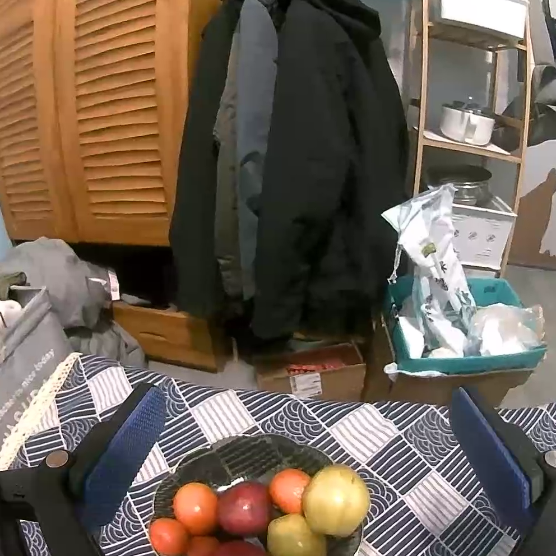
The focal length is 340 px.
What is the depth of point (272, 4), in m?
0.505
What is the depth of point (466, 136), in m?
0.743
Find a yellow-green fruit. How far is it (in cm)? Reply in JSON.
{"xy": [300, 551], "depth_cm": 27.3}
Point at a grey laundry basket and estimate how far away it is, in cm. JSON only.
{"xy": [16, 364], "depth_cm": 41.8}
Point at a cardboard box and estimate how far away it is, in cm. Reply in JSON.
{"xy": [340, 384], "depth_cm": 84.0}
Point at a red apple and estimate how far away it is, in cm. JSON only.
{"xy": [244, 508], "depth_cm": 30.8}
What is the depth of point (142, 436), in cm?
9.1
